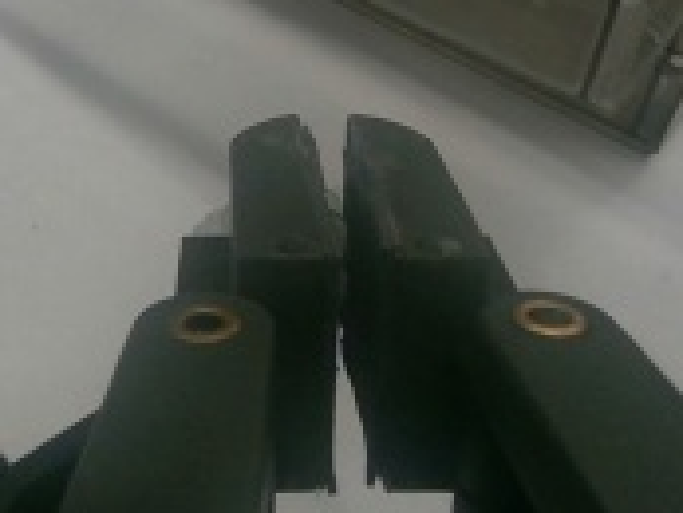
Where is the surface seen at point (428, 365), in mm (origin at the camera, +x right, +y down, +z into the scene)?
(8, 10, 82)

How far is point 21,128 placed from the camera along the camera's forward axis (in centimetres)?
26.8

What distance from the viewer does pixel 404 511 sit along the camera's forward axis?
0.205 m

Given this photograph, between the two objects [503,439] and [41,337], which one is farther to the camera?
[41,337]

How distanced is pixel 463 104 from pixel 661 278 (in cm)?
8.1

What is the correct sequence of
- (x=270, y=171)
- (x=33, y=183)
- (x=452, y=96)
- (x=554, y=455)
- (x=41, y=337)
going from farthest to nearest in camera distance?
(x=452, y=96) → (x=33, y=183) → (x=41, y=337) → (x=270, y=171) → (x=554, y=455)

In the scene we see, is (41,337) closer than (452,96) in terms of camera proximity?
Yes

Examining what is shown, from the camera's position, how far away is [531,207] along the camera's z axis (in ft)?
0.843

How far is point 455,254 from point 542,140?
0.666 feet

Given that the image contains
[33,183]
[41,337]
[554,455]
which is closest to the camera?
[554,455]

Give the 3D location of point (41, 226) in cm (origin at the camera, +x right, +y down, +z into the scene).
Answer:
(-8.9, -0.9, 24.7)

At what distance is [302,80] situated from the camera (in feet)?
0.932

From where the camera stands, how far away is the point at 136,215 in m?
0.250

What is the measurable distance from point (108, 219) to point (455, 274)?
0.617 ft

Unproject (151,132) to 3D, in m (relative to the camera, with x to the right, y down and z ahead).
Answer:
(-0.061, -0.040, 0.269)

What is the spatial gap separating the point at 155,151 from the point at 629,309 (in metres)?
0.145

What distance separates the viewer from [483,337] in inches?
2.93

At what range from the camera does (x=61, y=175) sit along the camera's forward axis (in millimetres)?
258

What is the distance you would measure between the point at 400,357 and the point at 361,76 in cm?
21.6

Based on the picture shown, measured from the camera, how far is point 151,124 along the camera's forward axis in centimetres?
27.1

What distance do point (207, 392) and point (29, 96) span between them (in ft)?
0.786

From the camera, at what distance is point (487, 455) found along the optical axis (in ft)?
0.259

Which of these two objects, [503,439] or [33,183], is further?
[33,183]
